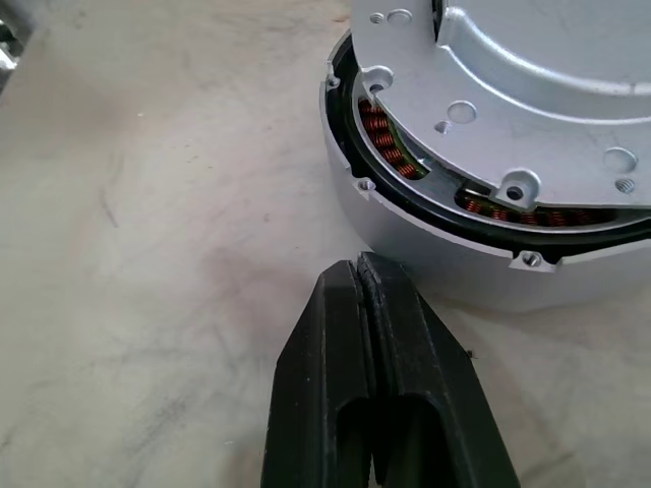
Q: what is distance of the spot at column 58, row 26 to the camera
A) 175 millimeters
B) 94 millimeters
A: A) 175 millimeters
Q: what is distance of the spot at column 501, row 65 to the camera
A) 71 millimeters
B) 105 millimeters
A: A) 71 millimeters
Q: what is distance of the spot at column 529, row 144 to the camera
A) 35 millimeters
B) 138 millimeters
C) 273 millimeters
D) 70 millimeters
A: D) 70 millimeters
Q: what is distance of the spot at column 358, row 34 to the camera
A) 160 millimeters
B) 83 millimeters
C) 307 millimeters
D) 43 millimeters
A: B) 83 millimeters
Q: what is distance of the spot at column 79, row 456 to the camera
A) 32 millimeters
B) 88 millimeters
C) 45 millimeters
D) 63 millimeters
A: B) 88 millimeters
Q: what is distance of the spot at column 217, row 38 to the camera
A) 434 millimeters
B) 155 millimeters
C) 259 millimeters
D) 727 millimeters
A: B) 155 millimeters
